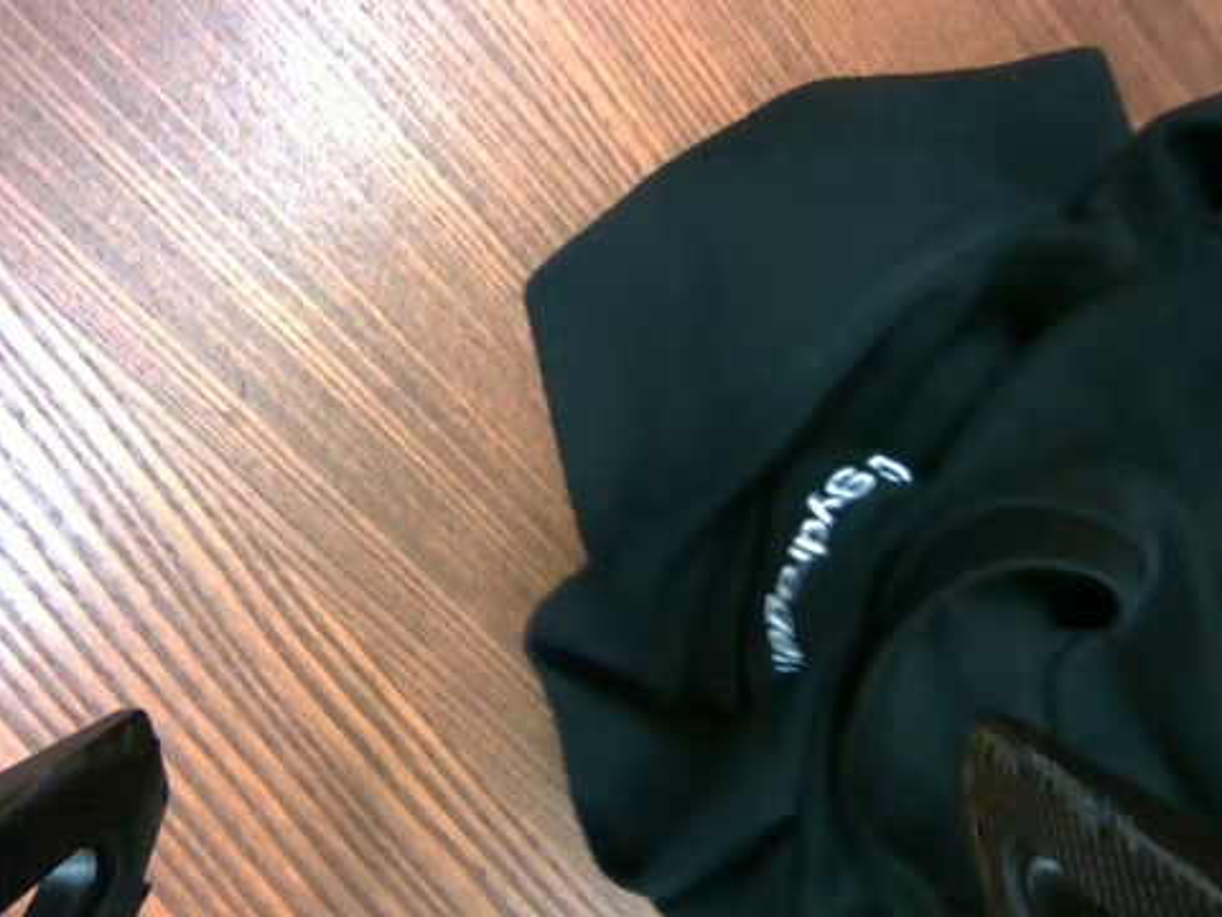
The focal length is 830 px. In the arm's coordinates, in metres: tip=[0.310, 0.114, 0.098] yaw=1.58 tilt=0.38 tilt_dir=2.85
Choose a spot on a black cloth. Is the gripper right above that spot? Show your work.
Black cloth: at (961, 332)
Where the gripper would land: (512, 556)
Error right in the image ≈ 0.109 m
Error up in the image ≈ 0.056 m
Image right, in the arm's axes = (cos(yaw), sin(yaw)) = (cos(1.58), sin(1.58)) = (-0.009, 1.000)
Image up, in the arm's axes = (-sin(yaw), cos(yaw)) = (-1.000, -0.009)
Move = error right * image right + error up * image up = 0.109 * (-0.009, 1.000) + 0.056 * (-1.000, -0.009) = (-0.057, 0.108) m
New position = tip + move = (0.310, 0.114) + (-0.057, 0.108) = (0.253, 0.222) m
Distance to move = sqrt((-0.057)^2 + 0.108^2) = 0.122 m
Lined up (within 0.02 m)? 0.122 >= 0.02, so no
